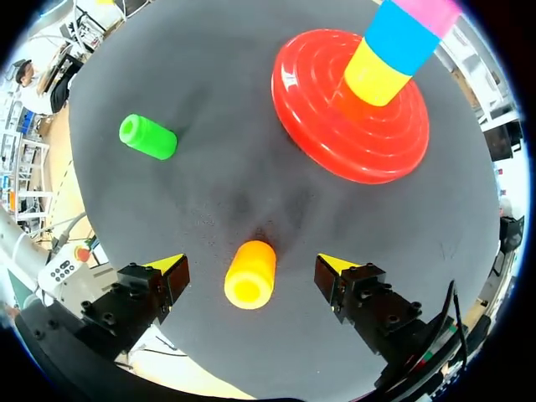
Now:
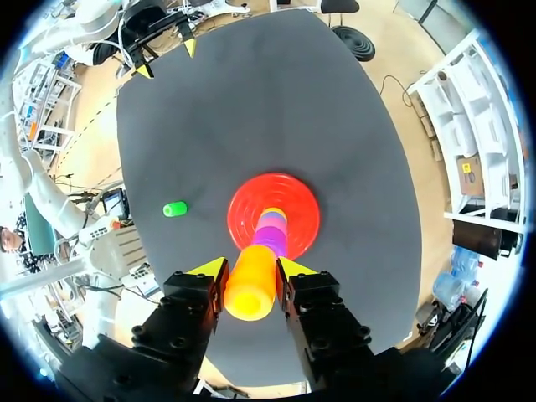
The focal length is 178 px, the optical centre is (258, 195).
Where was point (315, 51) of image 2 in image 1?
out of view
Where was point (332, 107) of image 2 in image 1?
out of view
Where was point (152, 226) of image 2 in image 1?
[113, 218]
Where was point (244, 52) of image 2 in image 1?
out of view
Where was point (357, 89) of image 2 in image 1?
out of view
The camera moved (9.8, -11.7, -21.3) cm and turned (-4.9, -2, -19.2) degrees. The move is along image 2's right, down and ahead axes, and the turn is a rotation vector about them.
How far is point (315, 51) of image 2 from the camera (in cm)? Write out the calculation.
In image 1: out of view, so can't triangulate
Depth ≈ 30.3 cm
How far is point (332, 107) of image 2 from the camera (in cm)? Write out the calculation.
In image 1: out of view, so can't triangulate
Depth ≈ 30.7 cm
